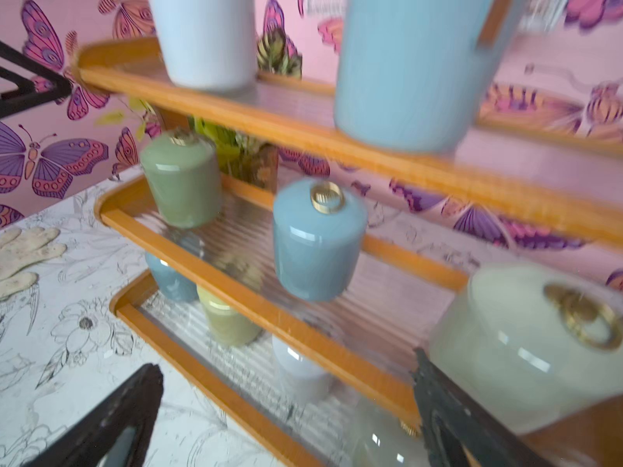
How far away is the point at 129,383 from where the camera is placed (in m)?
0.08

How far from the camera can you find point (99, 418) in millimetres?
64

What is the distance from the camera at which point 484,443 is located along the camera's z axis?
0.226 ft

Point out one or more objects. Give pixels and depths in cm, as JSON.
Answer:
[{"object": "bottom white canister", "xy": [299, 372], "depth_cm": 25.6}]

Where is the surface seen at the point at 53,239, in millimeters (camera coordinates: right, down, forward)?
(-493, 12, 452)

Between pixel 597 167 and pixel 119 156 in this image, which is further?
pixel 119 156

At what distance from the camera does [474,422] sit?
72 millimetres

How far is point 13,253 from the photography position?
0.41 m

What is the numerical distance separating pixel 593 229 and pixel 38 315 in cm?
58.0

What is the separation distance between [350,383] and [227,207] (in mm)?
227

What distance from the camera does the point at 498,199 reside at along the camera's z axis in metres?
0.12

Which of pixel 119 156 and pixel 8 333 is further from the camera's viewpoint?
pixel 119 156

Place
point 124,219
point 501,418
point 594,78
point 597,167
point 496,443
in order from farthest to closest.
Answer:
point 594,78 → point 124,219 → point 501,418 → point 597,167 → point 496,443

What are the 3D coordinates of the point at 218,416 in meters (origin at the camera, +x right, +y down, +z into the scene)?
(-0.109, 0.197, 0.296)

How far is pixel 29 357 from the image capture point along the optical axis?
1.027 ft

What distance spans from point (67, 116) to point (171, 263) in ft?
1.94

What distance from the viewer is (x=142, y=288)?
37.3 centimetres

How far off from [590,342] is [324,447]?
254mm
